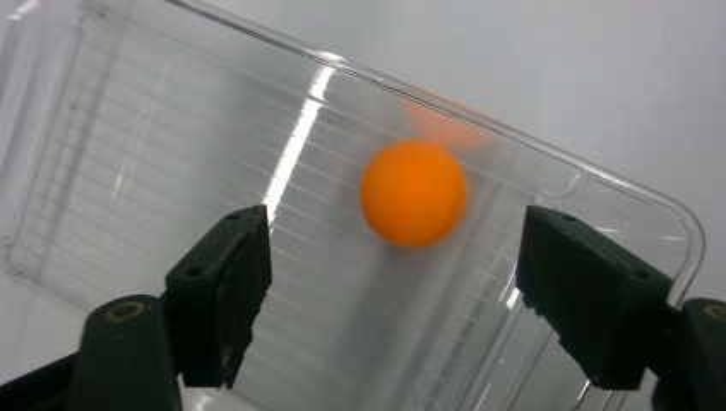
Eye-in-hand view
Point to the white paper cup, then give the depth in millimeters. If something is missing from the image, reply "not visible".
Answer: not visible
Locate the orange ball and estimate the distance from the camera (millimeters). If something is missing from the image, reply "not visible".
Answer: column 413, row 194, 121 millimetres
